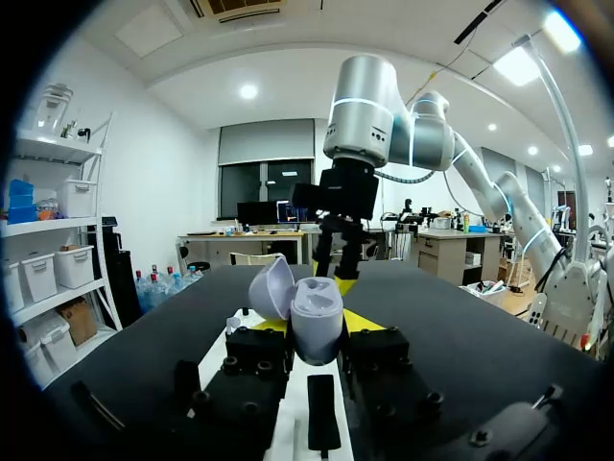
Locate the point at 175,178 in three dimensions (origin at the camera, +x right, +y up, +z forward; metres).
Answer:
(-1.860, 0.742, 2.115)

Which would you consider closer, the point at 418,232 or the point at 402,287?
the point at 402,287

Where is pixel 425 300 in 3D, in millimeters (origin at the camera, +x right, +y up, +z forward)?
(223, -134, 354)

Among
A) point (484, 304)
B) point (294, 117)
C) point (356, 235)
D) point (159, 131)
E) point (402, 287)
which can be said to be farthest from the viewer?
point (294, 117)

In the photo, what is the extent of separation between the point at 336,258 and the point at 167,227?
2217 mm

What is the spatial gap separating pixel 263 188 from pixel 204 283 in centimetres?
265.8

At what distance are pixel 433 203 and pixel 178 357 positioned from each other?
3.306 metres

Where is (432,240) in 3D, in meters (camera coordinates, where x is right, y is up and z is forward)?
(1.097, -0.057, 1.693)

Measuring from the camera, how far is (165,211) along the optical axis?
196.3cm

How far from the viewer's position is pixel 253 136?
2832 mm

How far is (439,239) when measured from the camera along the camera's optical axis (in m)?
1.569

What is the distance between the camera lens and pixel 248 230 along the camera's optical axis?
250.7 centimetres

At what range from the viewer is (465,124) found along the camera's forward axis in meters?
2.197

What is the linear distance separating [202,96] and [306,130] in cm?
164.1

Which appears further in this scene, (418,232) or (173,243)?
(173,243)

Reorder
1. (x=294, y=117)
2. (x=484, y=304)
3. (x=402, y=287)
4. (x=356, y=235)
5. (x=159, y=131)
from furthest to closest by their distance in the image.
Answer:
(x=294, y=117) → (x=159, y=131) → (x=402, y=287) → (x=484, y=304) → (x=356, y=235)

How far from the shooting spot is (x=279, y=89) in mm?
1955

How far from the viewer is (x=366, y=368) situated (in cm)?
6.7

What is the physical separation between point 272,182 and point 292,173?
12.82 inches

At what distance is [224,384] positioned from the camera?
0.053 meters

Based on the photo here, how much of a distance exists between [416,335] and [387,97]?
0.342 meters

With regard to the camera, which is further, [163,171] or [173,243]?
[173,243]

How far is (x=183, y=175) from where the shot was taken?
90.34 inches
